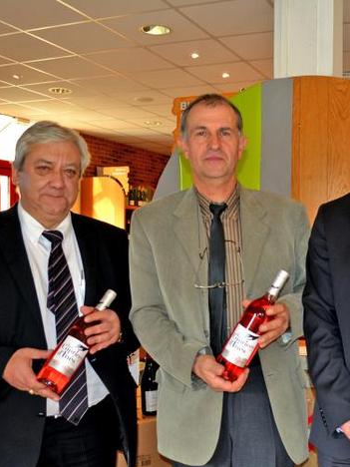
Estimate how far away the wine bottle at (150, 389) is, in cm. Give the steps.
Edge pixels: (147, 354), (146, 416)
True size ~ 28.2 cm
Size in pixels = sqrt((147 - 146)**2 + (416 - 354)**2) = 62 px
Focal length ~ 590 px
Distance = focal length * true size / size in pixels = 590 * 28.2 / 62 = 268.4 cm
